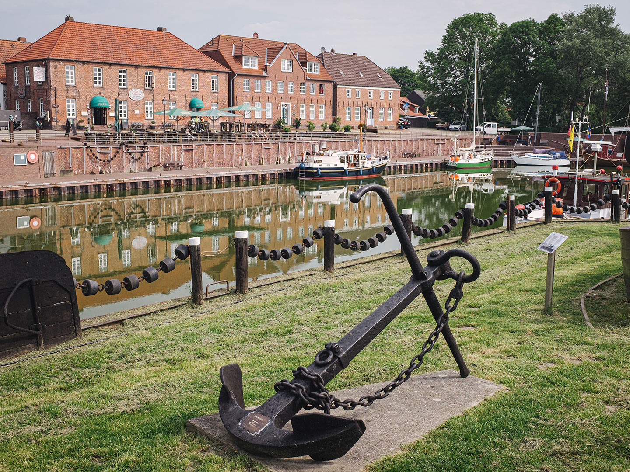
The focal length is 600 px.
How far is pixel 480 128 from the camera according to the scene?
205ft

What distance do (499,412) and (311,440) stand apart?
1.97 metres

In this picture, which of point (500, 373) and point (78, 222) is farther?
point (78, 222)

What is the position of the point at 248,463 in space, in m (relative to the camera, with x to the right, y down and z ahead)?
(-0.43, 1.48, 3.89)

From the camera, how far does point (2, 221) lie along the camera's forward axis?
2400 centimetres

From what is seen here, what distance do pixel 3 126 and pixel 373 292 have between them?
42193 millimetres

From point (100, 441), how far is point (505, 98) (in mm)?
71280

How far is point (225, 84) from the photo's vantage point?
182 ft

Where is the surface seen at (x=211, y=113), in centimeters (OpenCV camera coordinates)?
(-736, -873, 4271)

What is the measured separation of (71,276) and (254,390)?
3.34m

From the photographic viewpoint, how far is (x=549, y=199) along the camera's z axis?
57.7 ft

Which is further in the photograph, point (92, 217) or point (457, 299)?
point (92, 217)

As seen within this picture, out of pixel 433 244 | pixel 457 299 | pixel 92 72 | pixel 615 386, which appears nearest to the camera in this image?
pixel 457 299

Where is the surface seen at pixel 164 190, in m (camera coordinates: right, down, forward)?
(-8.48, -2.56, 33.91)

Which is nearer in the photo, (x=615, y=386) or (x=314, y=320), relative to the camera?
(x=615, y=386)

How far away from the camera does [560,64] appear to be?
61535 mm

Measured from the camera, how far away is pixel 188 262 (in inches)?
630

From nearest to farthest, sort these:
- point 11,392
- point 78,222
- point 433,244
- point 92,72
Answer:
point 11,392 → point 433,244 → point 78,222 → point 92,72

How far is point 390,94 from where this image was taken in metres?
72.4

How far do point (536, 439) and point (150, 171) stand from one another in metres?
35.8

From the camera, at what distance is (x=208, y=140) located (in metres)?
41.8

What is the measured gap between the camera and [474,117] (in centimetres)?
5567

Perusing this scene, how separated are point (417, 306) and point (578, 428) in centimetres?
451
